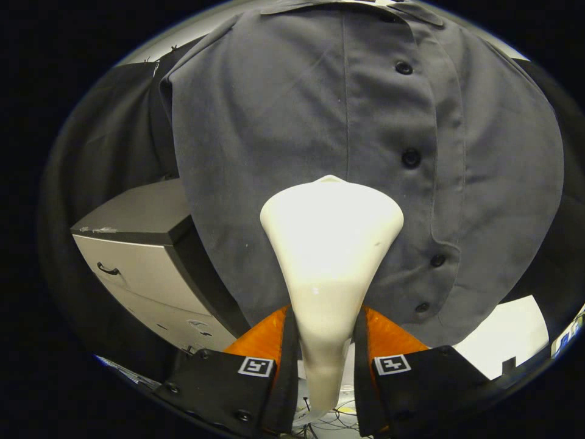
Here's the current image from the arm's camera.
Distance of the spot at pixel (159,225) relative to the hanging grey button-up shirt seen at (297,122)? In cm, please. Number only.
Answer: 20.8
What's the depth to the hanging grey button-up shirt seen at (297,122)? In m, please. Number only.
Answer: 0.134
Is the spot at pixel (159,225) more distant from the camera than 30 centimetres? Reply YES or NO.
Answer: NO
